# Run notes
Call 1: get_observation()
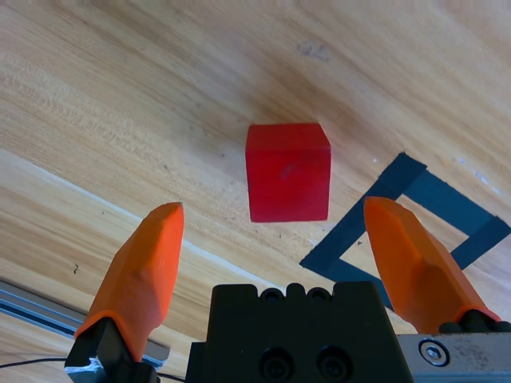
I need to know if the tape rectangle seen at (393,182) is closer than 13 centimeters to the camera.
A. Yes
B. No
B.
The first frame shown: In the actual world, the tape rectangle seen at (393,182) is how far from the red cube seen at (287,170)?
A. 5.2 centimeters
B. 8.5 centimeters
B.
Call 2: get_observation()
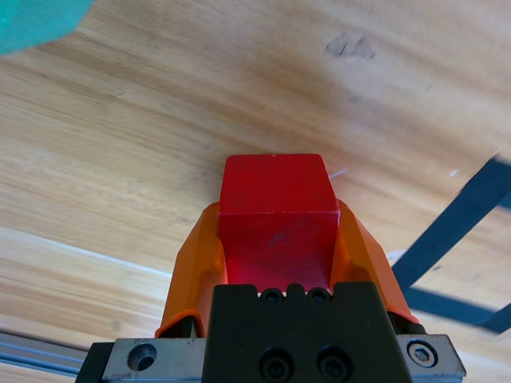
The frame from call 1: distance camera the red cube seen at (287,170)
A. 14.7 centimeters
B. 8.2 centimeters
A.
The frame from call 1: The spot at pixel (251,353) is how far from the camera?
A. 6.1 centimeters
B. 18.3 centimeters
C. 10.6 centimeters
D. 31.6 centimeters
A.
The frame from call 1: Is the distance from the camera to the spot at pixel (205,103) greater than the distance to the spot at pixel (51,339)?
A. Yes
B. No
B.
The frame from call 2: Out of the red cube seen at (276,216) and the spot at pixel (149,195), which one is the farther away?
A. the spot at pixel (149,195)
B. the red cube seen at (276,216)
A.
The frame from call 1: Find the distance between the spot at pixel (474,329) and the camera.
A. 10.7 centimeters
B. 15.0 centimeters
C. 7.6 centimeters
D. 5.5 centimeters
C.
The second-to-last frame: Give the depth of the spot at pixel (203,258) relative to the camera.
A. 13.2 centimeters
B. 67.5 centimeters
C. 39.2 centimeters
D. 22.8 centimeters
D.
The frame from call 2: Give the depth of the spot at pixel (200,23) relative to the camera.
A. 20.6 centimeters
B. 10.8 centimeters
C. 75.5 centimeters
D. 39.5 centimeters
B.
